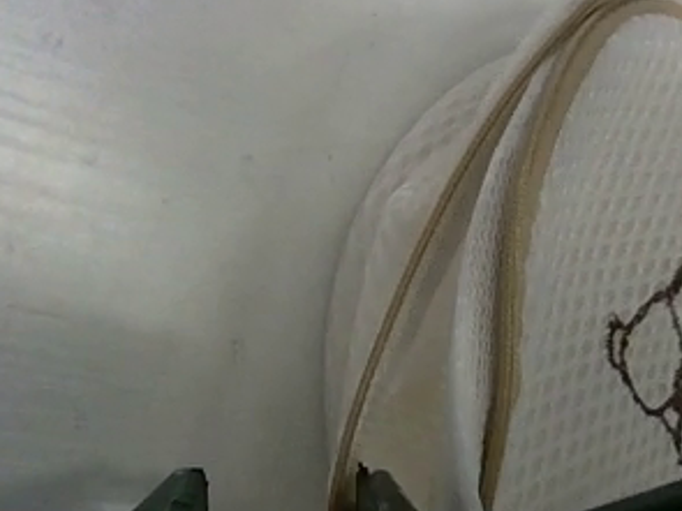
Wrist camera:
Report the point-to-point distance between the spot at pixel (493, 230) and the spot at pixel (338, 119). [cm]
4.0 centimetres.
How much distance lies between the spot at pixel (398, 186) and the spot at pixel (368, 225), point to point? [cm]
1.0 centimetres.
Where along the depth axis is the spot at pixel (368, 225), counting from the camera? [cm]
18.2 centimetres.
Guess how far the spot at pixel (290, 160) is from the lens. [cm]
18.0 centimetres.
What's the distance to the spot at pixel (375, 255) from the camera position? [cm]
17.3 centimetres.
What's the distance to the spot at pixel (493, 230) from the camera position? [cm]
17.0 centimetres.
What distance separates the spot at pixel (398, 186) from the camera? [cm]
18.1 centimetres.
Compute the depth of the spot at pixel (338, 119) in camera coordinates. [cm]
18.6 centimetres.
